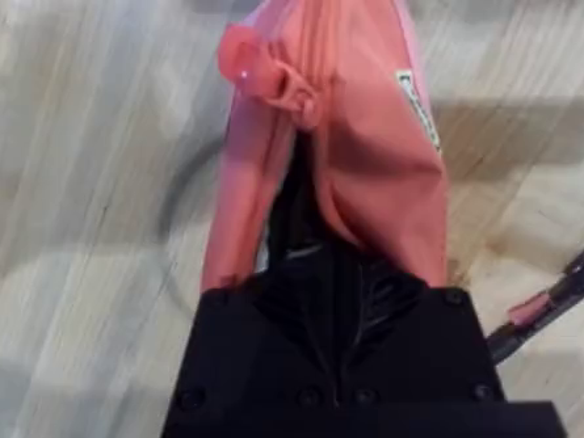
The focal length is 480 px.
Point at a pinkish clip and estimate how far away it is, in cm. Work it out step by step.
Pixel: (247, 60)
Endpoints: (233, 81), (267, 46)
Apparent span = sqrt((267 - 233)^2 + (81 - 46)^2) = 49 px
Actual span ≈ 1.7 cm
Distance from the camera = focal length * actual span / apparent span = 480 * 1.7 / 49 = 16.7 cm
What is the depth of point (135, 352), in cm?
27.9
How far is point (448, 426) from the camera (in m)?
0.101
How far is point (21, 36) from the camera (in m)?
0.237
